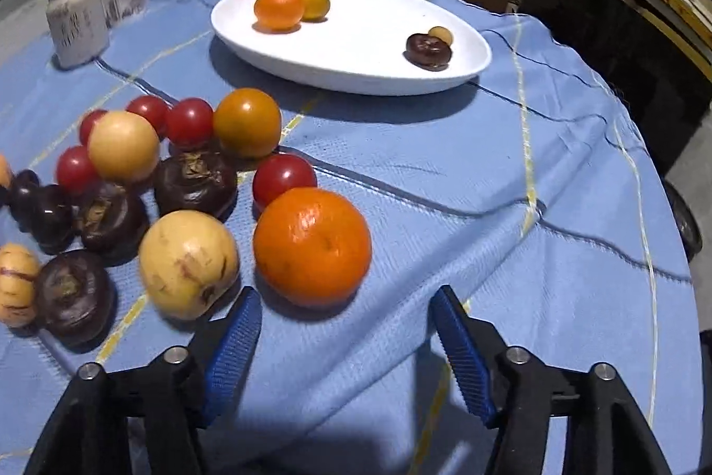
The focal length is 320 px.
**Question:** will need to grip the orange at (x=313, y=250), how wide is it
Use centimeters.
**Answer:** Just about 4.4 centimeters.

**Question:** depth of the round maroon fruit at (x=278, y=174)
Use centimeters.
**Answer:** Somewhere near 13.9 centimeters.

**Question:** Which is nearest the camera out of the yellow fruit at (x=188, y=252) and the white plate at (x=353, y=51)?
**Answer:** I'd say the yellow fruit.

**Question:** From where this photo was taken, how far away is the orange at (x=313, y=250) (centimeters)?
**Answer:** I'd estimate 10.8 centimeters.

